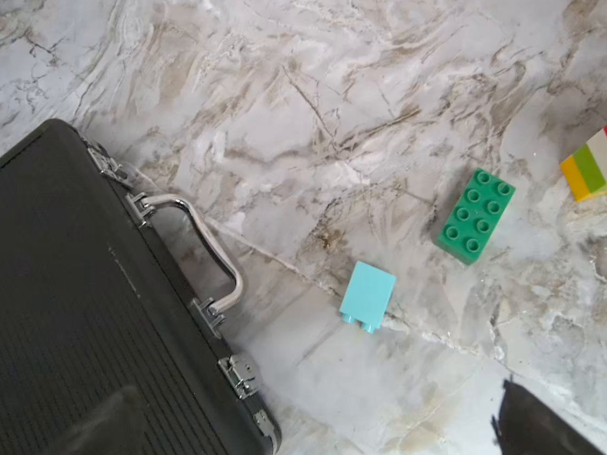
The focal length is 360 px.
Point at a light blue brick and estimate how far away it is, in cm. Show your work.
Pixel: (369, 288)
Edge pixels: (346, 290), (387, 304)
Apparent size = sqrt((387 - 346)^2 + (304 - 290)^2) = 43 px
Real size ≈ 3.2 cm
Depth = focal length * real size / apparent size = 360 * 3.2 / 43 = 26.8 cm
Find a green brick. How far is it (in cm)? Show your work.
Pixel: (470, 225)
Edge pixels: (453, 255), (496, 177)
Apparent size = sqrt((496 - 453)^2 + (255 - 177)^2) = 89 px
Real size ≈ 6.7 cm
Depth = focal length * real size / apparent size = 360 * 6.7 / 89 = 27.1 cm
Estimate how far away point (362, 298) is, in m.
0.27
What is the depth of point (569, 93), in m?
0.31
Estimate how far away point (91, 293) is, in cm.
24.1
